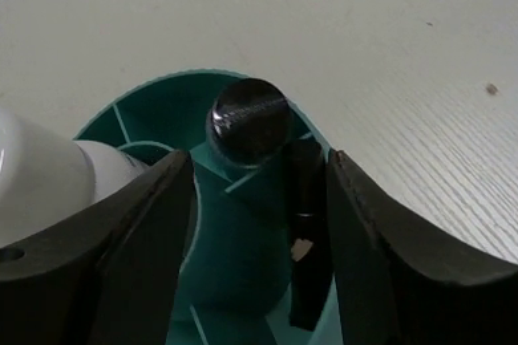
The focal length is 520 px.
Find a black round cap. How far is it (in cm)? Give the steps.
Position in the image: (249, 121)
Edge pixels: (217, 145), (283, 96)
Apparent size = sqrt((283 - 217)**2 + (145 - 96)**2) = 82 px
Physical size ~ 3.0 cm
Distance = focal length * physical size / apparent size = 520 * 3.0 / 82 = 19.0 cm
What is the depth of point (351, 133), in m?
0.300
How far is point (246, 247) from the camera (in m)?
0.207
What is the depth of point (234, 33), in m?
0.363
